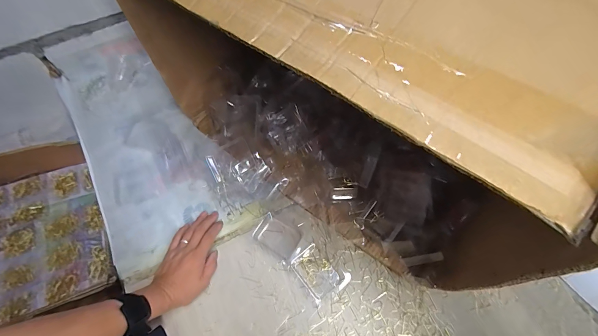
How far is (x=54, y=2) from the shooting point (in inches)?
22.29

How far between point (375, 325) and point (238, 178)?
13.49 inches

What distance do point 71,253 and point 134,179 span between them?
21.6 centimetres

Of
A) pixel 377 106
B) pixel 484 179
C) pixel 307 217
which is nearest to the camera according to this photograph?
pixel 484 179

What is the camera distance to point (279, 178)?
56.9 cm

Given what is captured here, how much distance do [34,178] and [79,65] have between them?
286 mm

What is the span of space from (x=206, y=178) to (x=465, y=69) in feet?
1.556

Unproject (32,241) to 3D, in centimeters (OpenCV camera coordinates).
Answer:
(-55.9, 15.5, 62.6)

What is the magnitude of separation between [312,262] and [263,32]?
38.4 cm

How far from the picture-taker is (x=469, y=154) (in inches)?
8.83

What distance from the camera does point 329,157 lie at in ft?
1.773

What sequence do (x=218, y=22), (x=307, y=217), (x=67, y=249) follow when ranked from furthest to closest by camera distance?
(x=67, y=249) → (x=307, y=217) → (x=218, y=22)

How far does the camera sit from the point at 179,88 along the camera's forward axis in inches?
22.73

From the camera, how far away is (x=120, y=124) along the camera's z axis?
64.7 centimetres

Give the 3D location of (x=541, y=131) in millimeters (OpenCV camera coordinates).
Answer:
(182, -28, 225)

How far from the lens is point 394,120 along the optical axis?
0.238 metres

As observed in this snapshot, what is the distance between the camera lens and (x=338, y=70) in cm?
25.6

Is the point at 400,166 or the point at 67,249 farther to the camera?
the point at 67,249

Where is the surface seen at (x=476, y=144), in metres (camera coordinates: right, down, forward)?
(0.134, -0.018, 0.226)

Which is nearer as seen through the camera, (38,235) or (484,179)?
(484,179)

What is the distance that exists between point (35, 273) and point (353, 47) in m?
0.734

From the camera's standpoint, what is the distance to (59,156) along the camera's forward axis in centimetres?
68.1

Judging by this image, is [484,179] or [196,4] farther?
[196,4]
